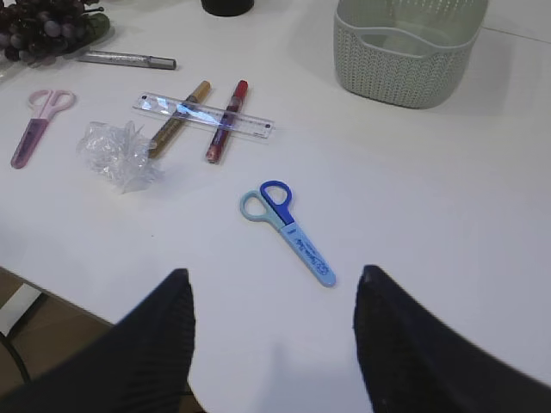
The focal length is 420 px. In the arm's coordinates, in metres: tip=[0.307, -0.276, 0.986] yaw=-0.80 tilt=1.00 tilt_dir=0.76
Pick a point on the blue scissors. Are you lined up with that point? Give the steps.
Blue scissors: pixel (288, 231)
Where the gripper would land if lowered straight down: (261, 391)
Error right in the picture ≈ 0.024 m
Error up in the picture ≈ 0.133 m
Picture right, in the arm's axes = (cos(yaw), sin(yaw)) = (cos(-0.80), sin(-0.80)) = (0.697, -0.717)
Picture up, in the arm's axes = (-sin(yaw), cos(yaw)) = (0.717, 0.697)
Move = error right · picture right + error up · picture up = 0.024 · (0.697, -0.717) + 0.133 · (0.717, 0.697) = (0.112, 0.075) m
Target = tip + move = (0.307, -0.276) + (0.112, 0.075) = (0.419, -0.201) m
Length of the move = √(0.112² + 0.075²) = 0.135 m
Lined up (within 0.02 m)? 0.135 ≥ 0.02, so no
